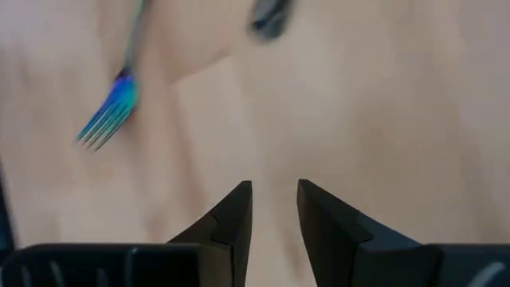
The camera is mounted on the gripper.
- I'm aiming for the fork at pixel (x=107, y=120): left or right from here?
- left
- Does the TCP fall short of the fork at pixel (x=107, y=120) after 100 millimeters along its heading? Answer yes or no.
- no
